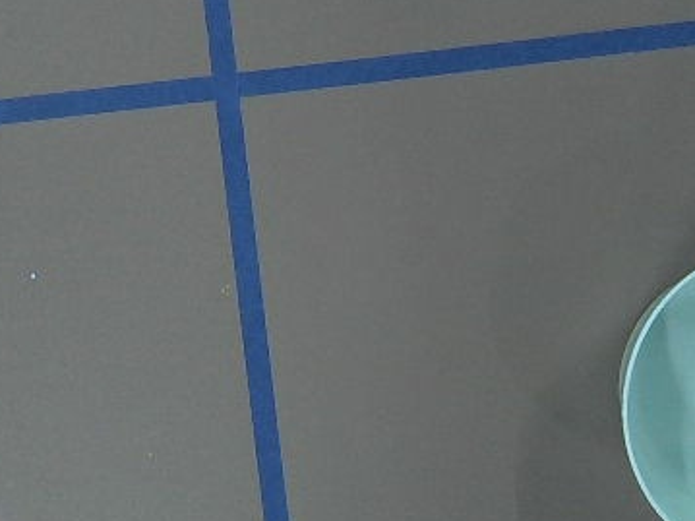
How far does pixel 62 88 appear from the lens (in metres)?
0.366

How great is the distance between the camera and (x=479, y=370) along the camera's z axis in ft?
1.213

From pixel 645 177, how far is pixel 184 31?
197 mm

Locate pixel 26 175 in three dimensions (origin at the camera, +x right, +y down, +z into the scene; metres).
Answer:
(-0.131, -0.035, 0.369)

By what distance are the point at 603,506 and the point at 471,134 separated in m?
0.164

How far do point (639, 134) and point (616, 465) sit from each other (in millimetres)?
137

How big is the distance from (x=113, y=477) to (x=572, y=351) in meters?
0.196

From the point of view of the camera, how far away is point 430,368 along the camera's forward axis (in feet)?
1.214

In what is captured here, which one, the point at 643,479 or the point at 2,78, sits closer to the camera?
the point at 643,479

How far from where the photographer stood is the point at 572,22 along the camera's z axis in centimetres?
36.0

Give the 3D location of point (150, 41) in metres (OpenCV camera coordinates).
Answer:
(-0.080, -0.089, 0.364)

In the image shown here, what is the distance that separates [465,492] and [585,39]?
0.631ft

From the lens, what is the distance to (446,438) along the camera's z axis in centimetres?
37.2

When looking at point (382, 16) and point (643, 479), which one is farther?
point (382, 16)

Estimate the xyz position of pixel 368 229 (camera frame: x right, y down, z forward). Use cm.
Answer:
(0.9, -1.3, 36.7)

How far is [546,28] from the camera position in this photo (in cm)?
36.0

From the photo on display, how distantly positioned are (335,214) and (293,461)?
0.340 ft

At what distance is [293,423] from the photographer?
0.373 metres

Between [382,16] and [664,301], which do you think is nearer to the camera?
[664,301]

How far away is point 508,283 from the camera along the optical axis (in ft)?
1.205

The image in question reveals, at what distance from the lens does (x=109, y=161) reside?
1.206ft
